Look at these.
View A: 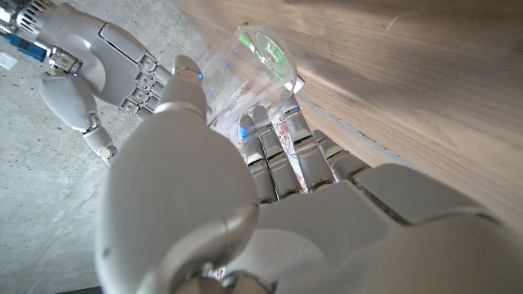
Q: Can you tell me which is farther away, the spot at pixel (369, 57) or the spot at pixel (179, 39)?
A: The spot at pixel (179, 39)
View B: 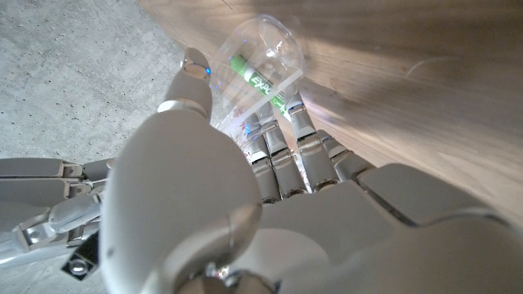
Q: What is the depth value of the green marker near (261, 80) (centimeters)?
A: 13.7 cm
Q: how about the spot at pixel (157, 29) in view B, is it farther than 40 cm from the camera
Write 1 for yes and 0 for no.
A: 1
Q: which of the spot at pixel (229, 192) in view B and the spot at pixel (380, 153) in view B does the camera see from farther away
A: The spot at pixel (380, 153) in view B
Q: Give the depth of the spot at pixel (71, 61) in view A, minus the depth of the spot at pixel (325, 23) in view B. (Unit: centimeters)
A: 11.0 cm
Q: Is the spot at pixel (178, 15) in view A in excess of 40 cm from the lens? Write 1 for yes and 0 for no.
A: 1
